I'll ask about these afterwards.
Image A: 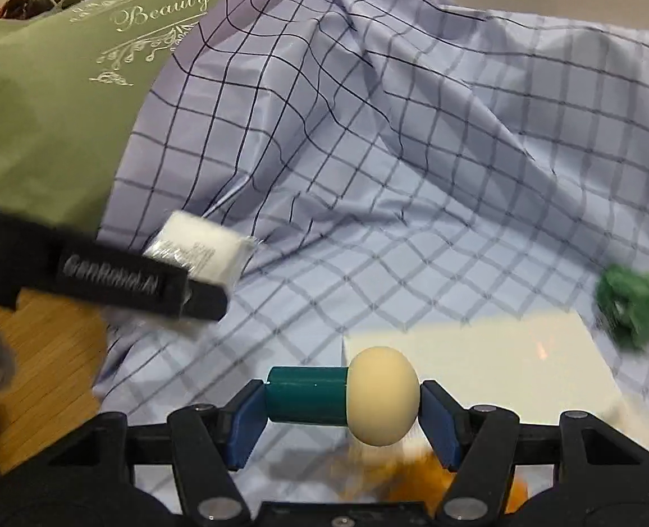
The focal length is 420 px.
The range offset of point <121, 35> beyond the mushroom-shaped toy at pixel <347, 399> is 21 cm.
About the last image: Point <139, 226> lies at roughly 33 cm from the camera.
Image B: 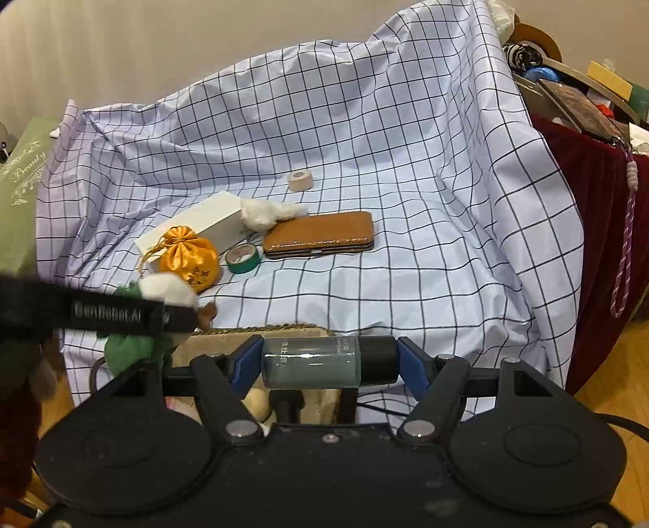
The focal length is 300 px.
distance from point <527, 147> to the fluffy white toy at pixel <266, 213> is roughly 34 cm
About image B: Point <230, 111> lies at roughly 53 cm from the camera.
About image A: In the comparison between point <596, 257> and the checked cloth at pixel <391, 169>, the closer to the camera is point <596, 257>.
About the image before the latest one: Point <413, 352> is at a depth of 25 cm.
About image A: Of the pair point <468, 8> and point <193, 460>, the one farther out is point <468, 8>.
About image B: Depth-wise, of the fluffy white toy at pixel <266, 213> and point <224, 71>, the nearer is the fluffy white toy at pixel <266, 213>.
